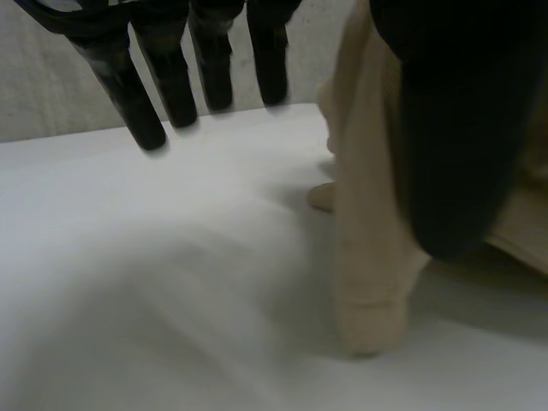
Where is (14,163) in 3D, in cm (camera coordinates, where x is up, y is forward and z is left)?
(5.9, 43.6, 34.0)

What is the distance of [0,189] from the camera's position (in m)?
0.372

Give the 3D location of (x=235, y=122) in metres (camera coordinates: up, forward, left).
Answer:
(0.182, 0.708, 0.082)

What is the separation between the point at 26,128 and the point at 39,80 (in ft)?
0.243

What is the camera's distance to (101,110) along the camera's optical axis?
57.2cm

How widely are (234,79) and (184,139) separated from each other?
263 mm

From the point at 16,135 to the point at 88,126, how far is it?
10.2cm

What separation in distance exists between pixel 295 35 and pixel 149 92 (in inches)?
17.44

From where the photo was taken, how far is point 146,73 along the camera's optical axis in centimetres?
60.6

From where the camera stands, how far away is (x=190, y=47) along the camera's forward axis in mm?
655

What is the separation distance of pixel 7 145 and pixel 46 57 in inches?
5.61

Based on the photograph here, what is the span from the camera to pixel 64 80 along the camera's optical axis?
1.701ft

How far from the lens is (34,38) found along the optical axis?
18.78 inches

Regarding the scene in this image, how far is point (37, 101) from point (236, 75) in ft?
1.324

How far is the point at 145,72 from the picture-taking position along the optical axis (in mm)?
605

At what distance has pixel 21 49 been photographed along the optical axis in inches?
18.51

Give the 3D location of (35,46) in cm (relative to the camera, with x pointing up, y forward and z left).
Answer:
(23.3, 48.0, 34.4)

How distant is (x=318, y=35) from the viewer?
0.930 metres
